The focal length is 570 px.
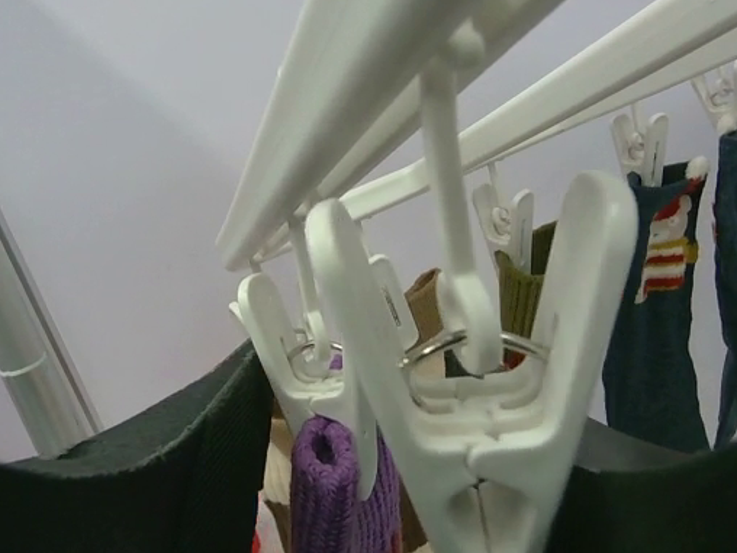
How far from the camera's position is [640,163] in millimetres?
295

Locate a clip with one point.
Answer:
(283, 344)

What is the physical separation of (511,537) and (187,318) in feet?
2.365

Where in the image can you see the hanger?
[398,47]

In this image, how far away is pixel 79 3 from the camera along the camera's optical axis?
0.601 m

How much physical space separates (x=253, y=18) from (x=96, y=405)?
0.630 metres

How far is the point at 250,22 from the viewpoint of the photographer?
0.565 meters

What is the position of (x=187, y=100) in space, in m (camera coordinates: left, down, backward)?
(0.199, -0.194, -0.617)

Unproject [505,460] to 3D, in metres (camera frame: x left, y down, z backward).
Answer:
(-0.017, 0.023, -0.070)

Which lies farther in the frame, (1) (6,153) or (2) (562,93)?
(1) (6,153)

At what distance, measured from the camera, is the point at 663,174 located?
11.60 inches

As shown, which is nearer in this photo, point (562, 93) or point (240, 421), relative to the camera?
point (240, 421)

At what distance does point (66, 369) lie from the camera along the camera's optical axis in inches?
33.03

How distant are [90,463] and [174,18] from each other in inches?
24.23

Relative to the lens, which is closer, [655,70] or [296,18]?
[655,70]

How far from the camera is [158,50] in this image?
1.970ft

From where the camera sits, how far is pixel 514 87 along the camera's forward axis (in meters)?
0.529

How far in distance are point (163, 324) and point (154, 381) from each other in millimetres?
104

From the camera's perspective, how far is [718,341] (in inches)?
22.06
